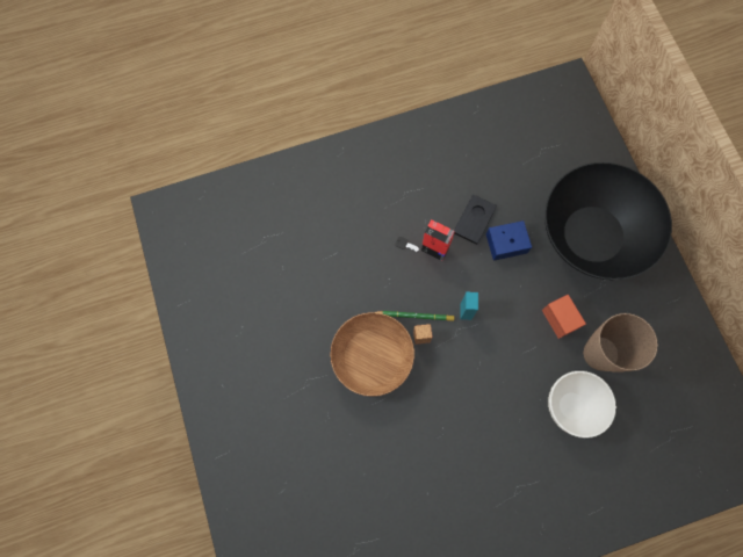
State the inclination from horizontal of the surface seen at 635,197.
roughly 53°

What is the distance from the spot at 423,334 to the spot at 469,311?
roughly 8.5 centimeters

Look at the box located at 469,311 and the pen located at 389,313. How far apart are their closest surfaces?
roughly 1.1 centimeters

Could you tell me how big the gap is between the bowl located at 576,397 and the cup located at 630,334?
roughly 1.5 centimeters

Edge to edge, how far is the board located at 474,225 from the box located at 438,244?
roughly 3.1 centimeters

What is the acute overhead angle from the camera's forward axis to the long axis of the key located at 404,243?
roughly 60°

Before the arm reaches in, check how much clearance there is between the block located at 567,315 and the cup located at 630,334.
roughly 2.0 centimeters

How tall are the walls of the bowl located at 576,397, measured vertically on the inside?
roughly 5.3 centimeters

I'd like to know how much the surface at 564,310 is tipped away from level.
roughly 0°

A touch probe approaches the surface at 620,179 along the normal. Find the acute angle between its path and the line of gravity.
roughly 60°

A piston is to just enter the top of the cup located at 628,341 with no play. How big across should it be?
roughly 8.4 centimeters

